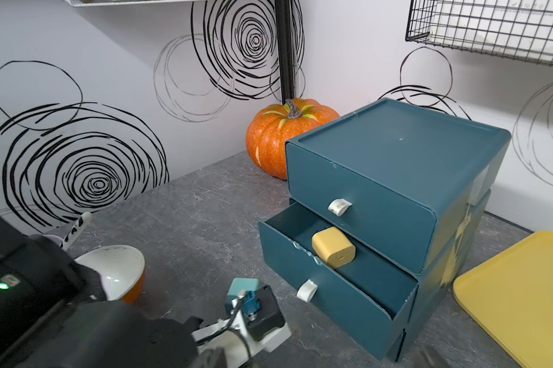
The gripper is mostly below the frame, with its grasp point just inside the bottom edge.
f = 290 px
[request] The gripper tips — how far from the basket at (544, 21)?
1. 75.0 inches 2. 161.2 inches 3. 34.9 inches 4. 16.2 inches
[reply] 4.
